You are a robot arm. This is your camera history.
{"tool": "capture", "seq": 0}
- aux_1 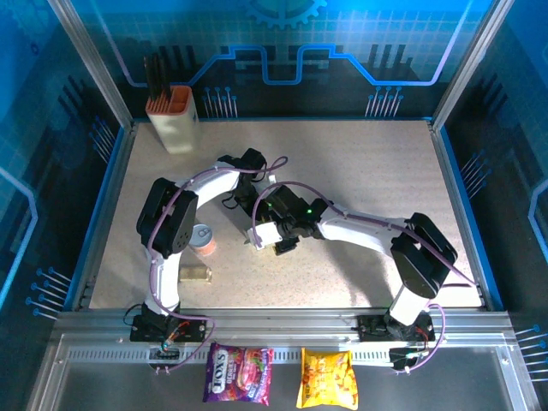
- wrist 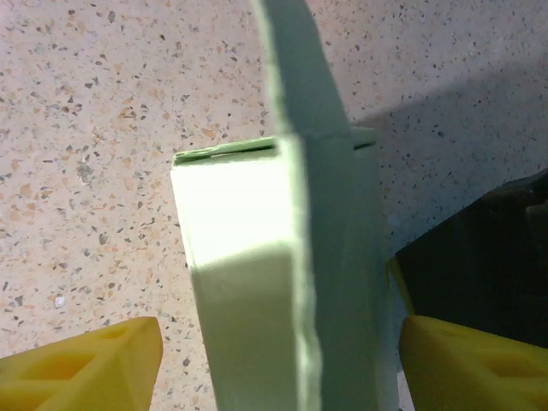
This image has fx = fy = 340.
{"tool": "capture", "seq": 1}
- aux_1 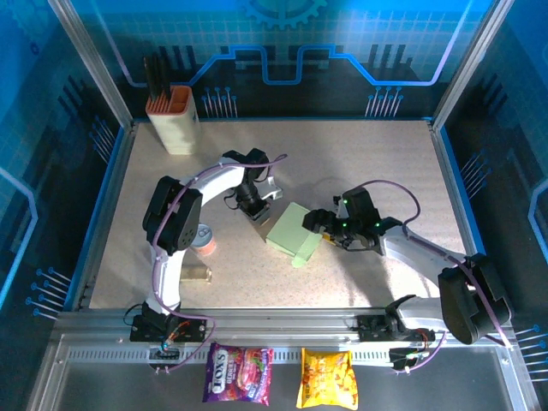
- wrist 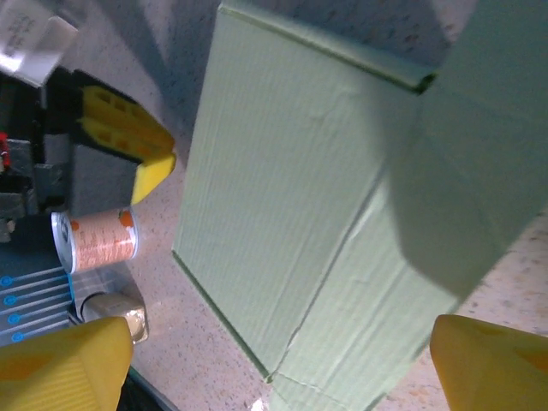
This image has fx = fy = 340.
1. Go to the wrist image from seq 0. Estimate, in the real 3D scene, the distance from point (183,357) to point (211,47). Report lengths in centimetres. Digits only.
14.5
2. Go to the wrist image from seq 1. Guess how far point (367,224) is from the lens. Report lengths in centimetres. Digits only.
11.1
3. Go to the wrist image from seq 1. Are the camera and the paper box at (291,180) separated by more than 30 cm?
No.
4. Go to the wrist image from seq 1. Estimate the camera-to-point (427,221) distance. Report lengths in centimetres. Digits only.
9.8
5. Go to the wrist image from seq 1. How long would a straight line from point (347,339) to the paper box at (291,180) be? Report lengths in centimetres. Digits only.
6.4
